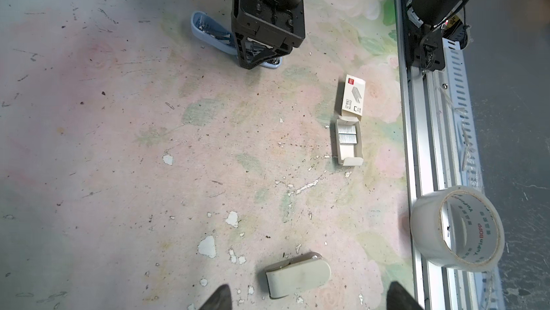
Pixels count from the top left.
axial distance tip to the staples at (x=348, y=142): 218 mm.
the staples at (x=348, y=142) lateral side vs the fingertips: Right.
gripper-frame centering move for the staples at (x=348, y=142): Right: 59 mm, down: 23 mm.
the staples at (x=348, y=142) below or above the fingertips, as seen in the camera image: Above.
